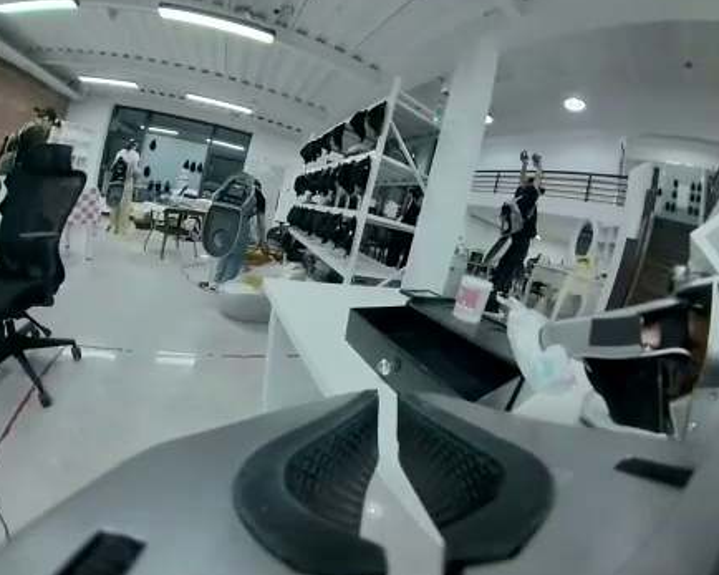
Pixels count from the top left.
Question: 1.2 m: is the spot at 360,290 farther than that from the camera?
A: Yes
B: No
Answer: B

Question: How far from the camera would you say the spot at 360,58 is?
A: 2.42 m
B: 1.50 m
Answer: A

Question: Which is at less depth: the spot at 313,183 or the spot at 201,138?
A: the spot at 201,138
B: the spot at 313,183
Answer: B

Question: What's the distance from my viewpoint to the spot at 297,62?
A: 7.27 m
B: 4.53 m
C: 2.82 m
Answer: C

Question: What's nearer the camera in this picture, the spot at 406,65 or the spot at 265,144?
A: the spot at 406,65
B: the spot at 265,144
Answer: A

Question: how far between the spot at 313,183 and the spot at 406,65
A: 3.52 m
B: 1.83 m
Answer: B

